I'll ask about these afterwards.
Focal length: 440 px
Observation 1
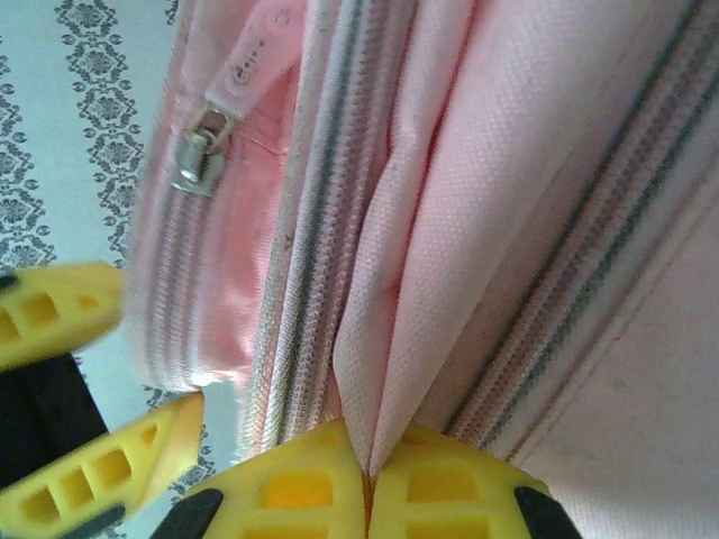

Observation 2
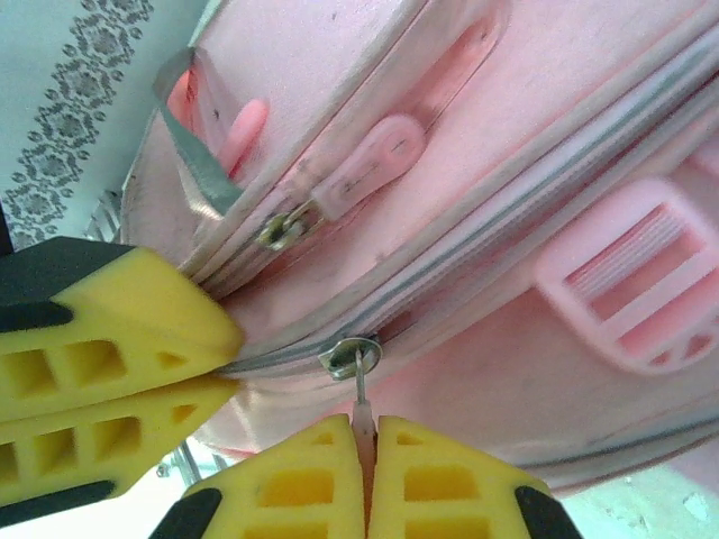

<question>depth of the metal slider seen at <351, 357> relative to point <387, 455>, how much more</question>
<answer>0.8 inches.</answer>
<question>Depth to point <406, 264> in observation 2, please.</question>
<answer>3.6 inches.</answer>
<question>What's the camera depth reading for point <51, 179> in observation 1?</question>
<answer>22.5 inches.</answer>
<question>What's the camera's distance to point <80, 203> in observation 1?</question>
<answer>23.1 inches.</answer>
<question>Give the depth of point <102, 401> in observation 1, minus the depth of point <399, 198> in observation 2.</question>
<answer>19.1 inches.</answer>
